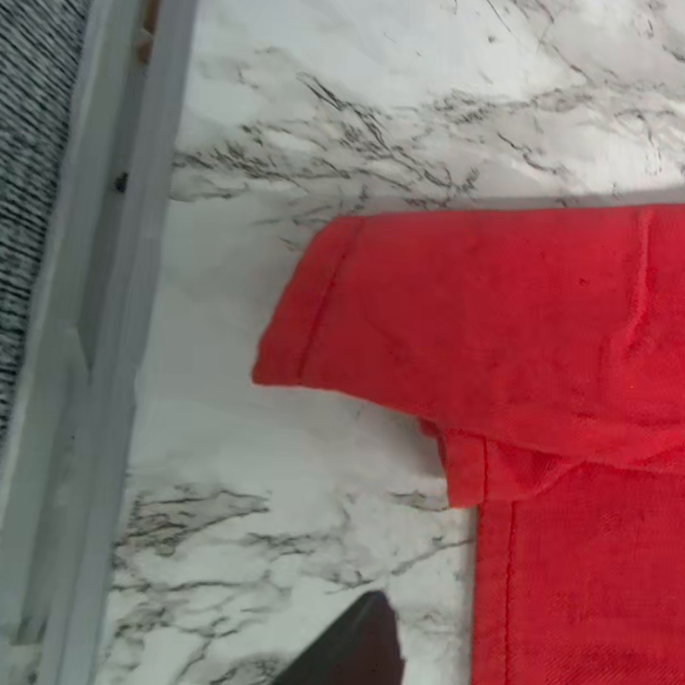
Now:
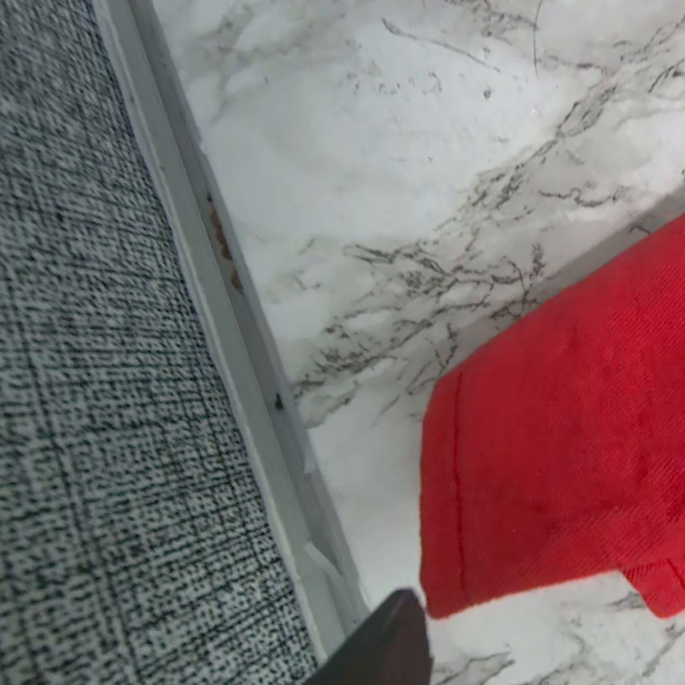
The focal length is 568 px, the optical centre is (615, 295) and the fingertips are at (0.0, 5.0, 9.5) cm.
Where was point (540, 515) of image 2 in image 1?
[395, 347]
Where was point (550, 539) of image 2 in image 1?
[396, 367]
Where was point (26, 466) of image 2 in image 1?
out of view
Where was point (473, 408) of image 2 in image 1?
[368, 247]
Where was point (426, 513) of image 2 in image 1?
[289, 297]
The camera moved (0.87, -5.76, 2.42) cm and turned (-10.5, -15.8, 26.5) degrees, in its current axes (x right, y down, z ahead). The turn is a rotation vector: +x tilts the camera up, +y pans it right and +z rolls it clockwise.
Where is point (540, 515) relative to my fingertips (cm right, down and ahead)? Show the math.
Match in image 1: (395, 347)
Lens distortion: small
With the camera's turn undone = (395, 347) rotated by (10.5, 15.8, -26.5) degrees = (578, 298)
Shift in y = 298 − 515 = -217 px
Pixels from centre = 298 − 295 = 3 px
Depth = (focal length × move down − pixels from centre × move ahead) ÷ shift = (568 × (-5.76) − 3 × 2.42) ÷ (-217) = (-3271.68 − 7.26) ÷ (-217) = -3278.94 ÷ (-217) = 15.1 cm
Right of the camera ≈ -2.0 cm
Down from the camera ≈ 5.5 cm
Offset = (right, down, depth) − fingertips = (-2.0, 5.5, 15.1) − (0.0, 5.0, 9.5) = (-2.0, 0.5, 5.6) cm
Is that point where the fingertips would close? no
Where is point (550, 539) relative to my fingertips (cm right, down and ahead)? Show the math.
Match in image 1: (396, 367)
Lens distortion: small
With the camera's turn undone = (396, 367) rotated by (10.5, 15.8, -26.5) degrees = (587, 314)
Shift in y = 314 − 539 = -225 px
Pixels from centre = 314 − 295 = 19 px
Depth = (focal length × move down − pixels from centre × move ahead) ÷ shift = (568 × (-5.76) − 19 × 2.42) ÷ (-225) = (-3271.68 − 45.98) ÷ (-225) = -3317.66 ÷ (-225) = 14.7 cm
Right of the camera ≈ -1.7 cm
Down from the camera ≈ 6.0 cm
Offset = (right, down, depth) − fingertips = (-1.7, 6.0, 14.7) − (0.0, 5.0, 9.5) = (-1.7, 1.0, 5.2) cm
Is that point where the fingertips would close? no
